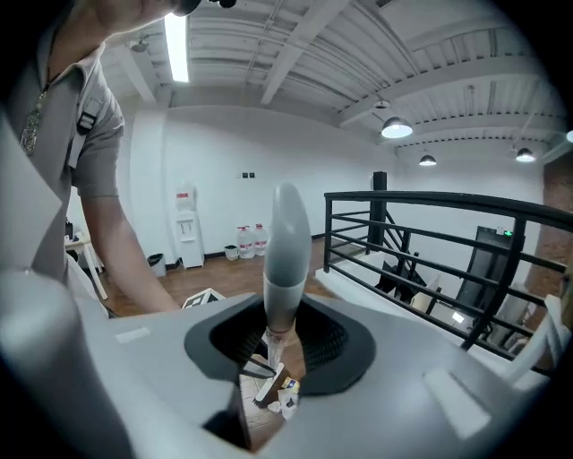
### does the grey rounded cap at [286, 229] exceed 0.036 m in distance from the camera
yes

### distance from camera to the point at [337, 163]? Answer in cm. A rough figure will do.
291 cm

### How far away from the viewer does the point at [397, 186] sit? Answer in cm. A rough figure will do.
428 cm

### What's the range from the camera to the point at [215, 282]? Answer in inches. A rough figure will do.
59 in

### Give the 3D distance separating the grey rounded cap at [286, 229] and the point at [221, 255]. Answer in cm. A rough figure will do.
251 cm

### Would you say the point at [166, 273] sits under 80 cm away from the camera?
no

